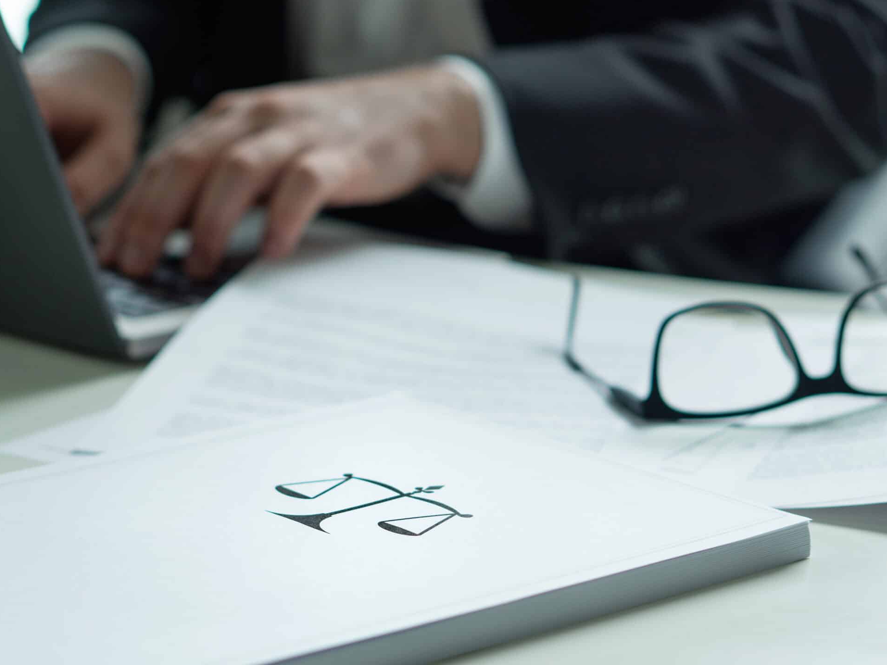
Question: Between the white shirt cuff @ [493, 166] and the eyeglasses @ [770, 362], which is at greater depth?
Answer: the white shirt cuff

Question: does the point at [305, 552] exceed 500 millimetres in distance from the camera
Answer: no

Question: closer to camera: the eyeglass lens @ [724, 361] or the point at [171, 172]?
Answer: the eyeglass lens @ [724, 361]

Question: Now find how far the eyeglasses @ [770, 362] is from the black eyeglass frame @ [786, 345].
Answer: 44 millimetres

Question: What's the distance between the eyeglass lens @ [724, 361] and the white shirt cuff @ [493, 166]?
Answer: 236 millimetres

